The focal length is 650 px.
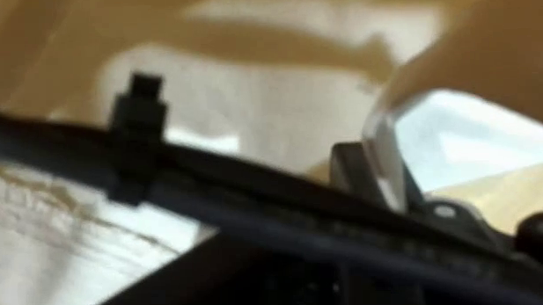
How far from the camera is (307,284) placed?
0.12m

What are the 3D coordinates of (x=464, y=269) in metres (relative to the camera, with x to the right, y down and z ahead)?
(0.031, 0.019, 0.105)

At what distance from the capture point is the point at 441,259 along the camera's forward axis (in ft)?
0.34

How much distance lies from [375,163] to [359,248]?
5.9 centimetres

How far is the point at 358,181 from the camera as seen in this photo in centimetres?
14.8

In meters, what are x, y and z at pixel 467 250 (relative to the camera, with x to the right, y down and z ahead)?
(0.032, 0.016, 0.107)

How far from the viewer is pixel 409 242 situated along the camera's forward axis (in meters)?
0.10

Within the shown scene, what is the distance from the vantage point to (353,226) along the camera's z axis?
0.11 metres

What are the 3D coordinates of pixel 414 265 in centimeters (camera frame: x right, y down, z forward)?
(2.2, 1.8, 10.3)

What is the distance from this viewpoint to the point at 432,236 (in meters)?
0.11

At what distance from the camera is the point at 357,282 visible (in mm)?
101

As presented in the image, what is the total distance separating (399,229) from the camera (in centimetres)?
10.7

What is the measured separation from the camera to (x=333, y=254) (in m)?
0.10
